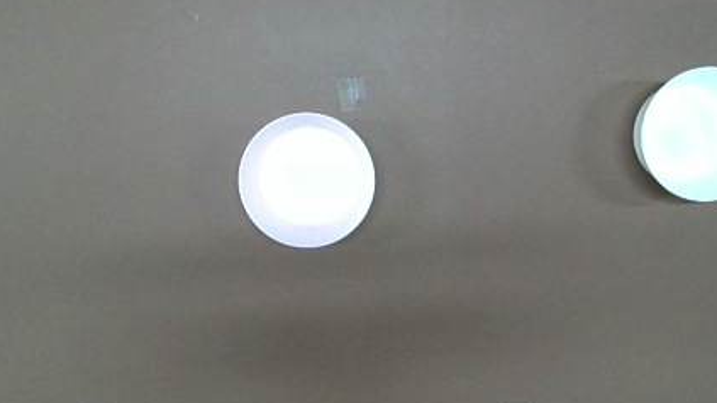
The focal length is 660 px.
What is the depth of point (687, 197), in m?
0.592
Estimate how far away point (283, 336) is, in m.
0.633
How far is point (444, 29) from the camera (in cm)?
60.9
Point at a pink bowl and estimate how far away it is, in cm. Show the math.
Position in the image: (307, 180)
Edges: (238, 180), (375, 180)
Size in the image = 375 - 238 = 137 px
Real size ≈ 12.5 cm
Depth = focal length * real size / size in the image = 660 * 12.5 / 137 = 60.2 cm
